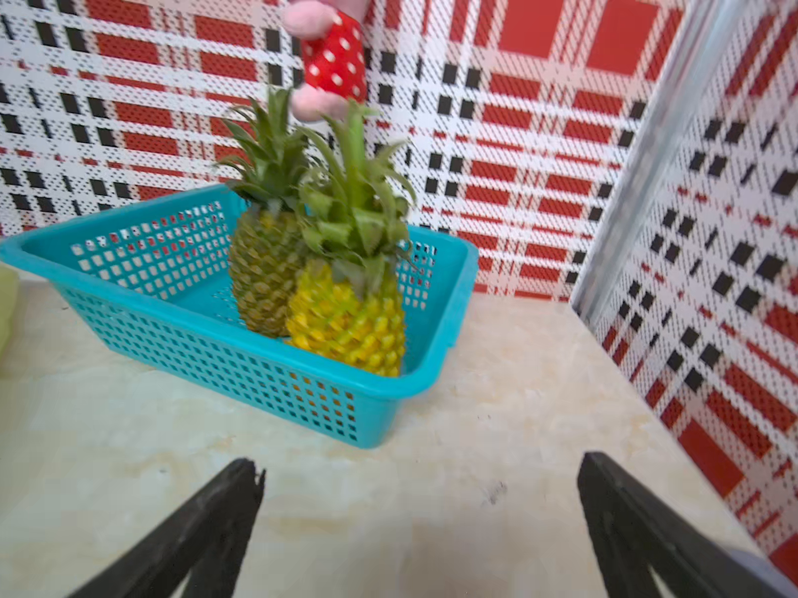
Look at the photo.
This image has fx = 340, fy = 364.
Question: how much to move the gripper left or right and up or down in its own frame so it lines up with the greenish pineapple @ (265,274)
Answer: 149 mm left, 42 mm down

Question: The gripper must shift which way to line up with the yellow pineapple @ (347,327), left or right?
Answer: Left

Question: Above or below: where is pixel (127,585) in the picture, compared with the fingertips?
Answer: Below

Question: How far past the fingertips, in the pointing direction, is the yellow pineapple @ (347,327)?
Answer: 142 mm

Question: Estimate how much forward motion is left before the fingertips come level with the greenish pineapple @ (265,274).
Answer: 237 mm

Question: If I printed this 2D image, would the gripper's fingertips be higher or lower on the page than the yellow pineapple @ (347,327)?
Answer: Lower

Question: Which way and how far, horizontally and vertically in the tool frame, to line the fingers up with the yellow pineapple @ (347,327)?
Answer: 50 mm left, 39 mm down

